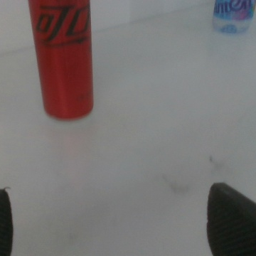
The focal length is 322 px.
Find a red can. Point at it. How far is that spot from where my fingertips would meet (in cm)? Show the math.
Where the fingertips would meet: at (108, 211), depth ~ 11.9 cm
Red can: at (63, 57), depth ~ 29.9 cm
Ahead = object depth - fingertip depth = 29.9 - 11.9 = 18.0 cm
Right of the fingertips ~ -3.6 cm
Down from the fingertips ~ -9.6 cm
Straight-line distance = sqrt(ahead**2 + right**2 + down**2) = sqrt(18.0**2 + (-3.6)**2 + (-9.6)**2) = 20.7 cm
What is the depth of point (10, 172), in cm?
28.5
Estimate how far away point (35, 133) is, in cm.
33.3
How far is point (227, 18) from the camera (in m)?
0.525
